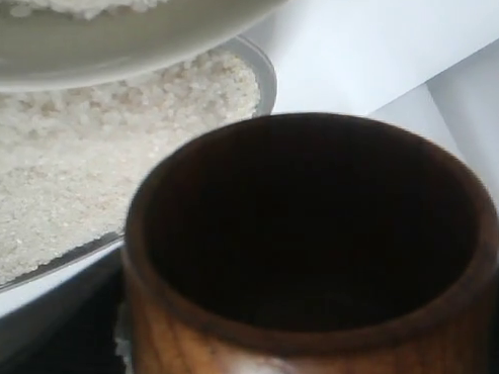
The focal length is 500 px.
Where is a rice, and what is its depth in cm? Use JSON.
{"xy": [67, 155], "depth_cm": 18.2}
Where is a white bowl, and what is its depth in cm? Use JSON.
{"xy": [43, 51], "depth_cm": 11.9}
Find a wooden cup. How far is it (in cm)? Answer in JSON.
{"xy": [312, 253], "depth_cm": 13.8}
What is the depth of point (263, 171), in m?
0.125
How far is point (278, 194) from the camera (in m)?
0.129
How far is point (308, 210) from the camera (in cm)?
13.2
